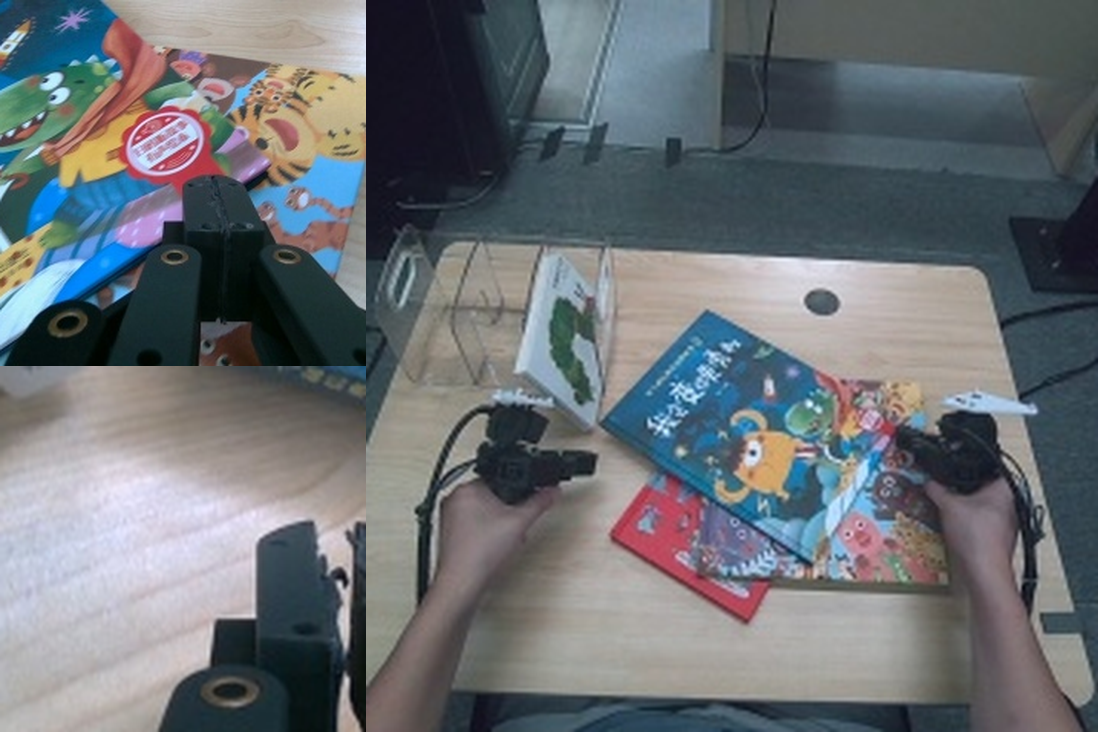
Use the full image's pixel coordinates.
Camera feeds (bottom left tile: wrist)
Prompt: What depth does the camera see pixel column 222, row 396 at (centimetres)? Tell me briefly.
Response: The camera sees pixel column 222, row 396 at a depth of 15.3 centimetres.

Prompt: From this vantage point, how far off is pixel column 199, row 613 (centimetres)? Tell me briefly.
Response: From the viewpoint of this photo, pixel column 199, row 613 is 13.6 centimetres away.

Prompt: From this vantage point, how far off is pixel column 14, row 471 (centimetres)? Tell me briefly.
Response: The depth of pixel column 14, row 471 is 13.5 centimetres.

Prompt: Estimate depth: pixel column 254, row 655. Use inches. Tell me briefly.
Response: The camera is separated from pixel column 254, row 655 by 3.4 inches.

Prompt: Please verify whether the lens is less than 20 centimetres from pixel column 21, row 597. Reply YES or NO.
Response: YES

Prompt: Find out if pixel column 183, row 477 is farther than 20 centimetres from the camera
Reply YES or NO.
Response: NO

